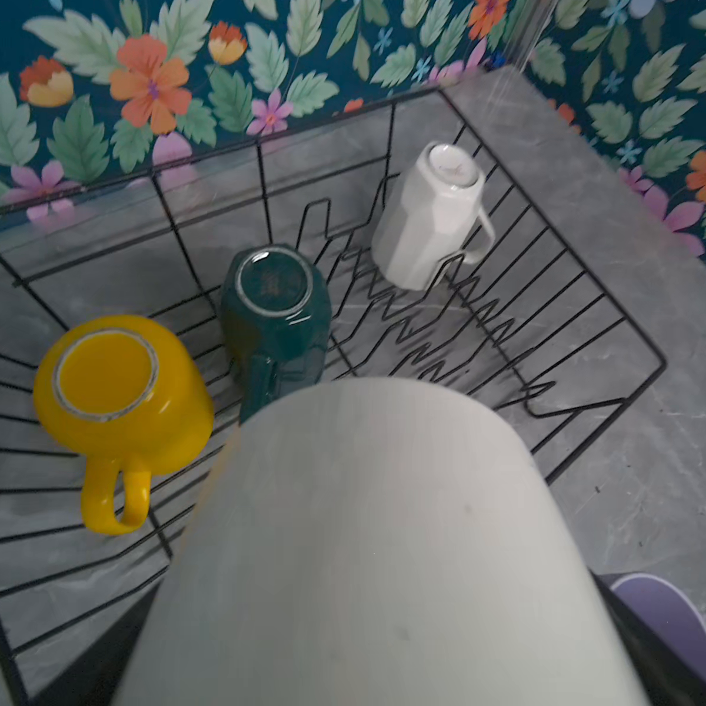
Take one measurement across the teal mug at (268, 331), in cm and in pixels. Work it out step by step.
Actual span: about 6.8 cm
Endpoints: (225, 340), (330, 319)
Apparent span = sqrt((330 - 225)^2 + (340 - 319)^2) = 107 px
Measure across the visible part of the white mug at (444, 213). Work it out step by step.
Actual span: about 12.5 cm
Endpoints: (388, 280), (481, 171)
Apparent span = sqrt((481 - 388)^2 + (280 - 171)^2) = 143 px
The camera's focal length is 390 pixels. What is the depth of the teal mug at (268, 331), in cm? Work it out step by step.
Distance = focal length * actual span / apparent span = 390 * 6.8 / 107 = 24.8 cm
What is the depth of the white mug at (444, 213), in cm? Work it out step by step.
Distance = focal length * actual span / apparent span = 390 * 12.5 / 143 = 34.1 cm
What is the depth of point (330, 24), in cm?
44.0
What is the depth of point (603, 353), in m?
0.472
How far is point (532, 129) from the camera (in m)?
0.603
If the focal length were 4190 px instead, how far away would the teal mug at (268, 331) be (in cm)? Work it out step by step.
Distance = focal length * actual span / apparent span = 4190 * 6.8 / 107 = 266.3 cm
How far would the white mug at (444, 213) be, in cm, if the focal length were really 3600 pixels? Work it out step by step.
Distance = focal length * actual span / apparent span = 3600 * 12.5 / 143 = 314.7 cm
